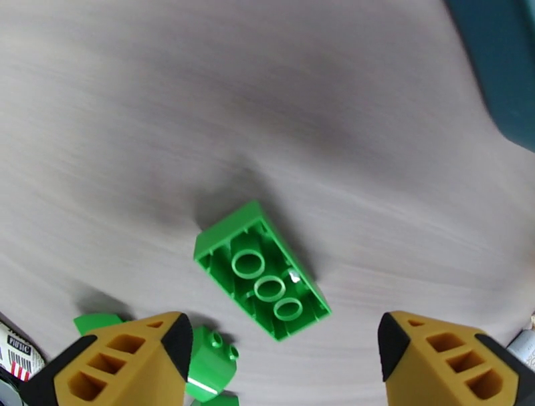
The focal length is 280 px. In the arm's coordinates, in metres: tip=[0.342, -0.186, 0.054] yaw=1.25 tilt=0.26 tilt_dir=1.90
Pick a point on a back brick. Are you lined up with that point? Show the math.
Back brick: pixel (261, 270)
Spot straight below the gripper: (268, 295)
Error right in the picture ~ -0.003 m
Error up in the picture ~ 0.013 m
Picture right, in the arm's axes = (cos(yaw), sin(yaw)) = (cos(1.25), sin(1.25)) = (0.315, 0.949)
Picture up, in the arm's axes = (-sin(yaw), cos(yaw)) = (-0.949, 0.315)
Move = error right * picture right + error up * picture up = -0.003 * (0.315, 0.949) + 0.013 * (-0.949, 0.315) = (-0.013, 0.001) m
New position = tip + move = (0.342, -0.186) + (-0.013, 0.001) = (0.329, -0.185) m
Distance to move = sqrt((-0.013)**2 + 0.001**2) = 0.013 m
Lined up (within 0.02 m)? 0.013 < 0.02, so yes
